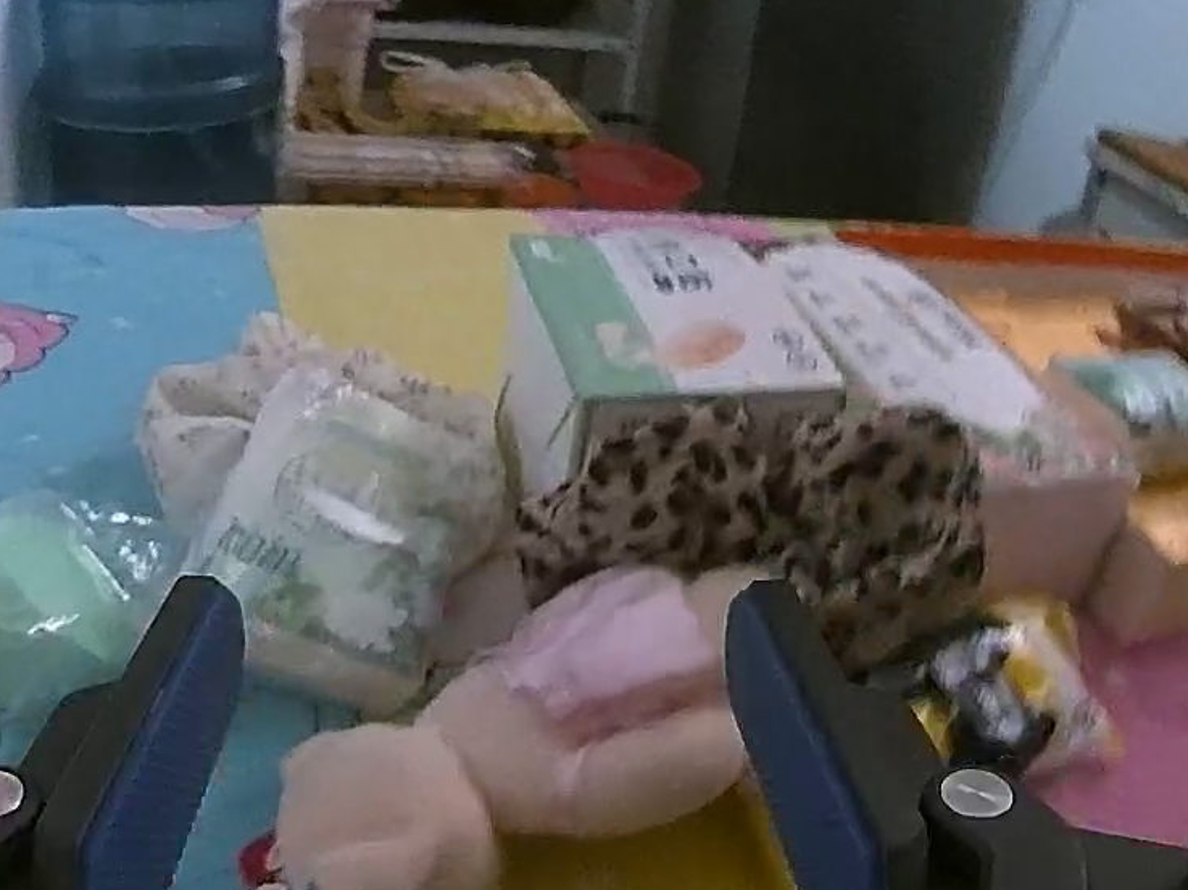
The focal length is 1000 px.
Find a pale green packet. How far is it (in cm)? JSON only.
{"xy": [353, 505], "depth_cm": 21.7}
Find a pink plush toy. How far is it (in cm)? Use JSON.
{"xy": [595, 724], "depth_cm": 15.9}
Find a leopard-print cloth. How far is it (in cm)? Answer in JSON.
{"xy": [855, 505], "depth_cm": 18.5}
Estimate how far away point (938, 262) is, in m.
0.429
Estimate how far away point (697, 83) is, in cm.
219.8
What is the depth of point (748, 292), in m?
0.255
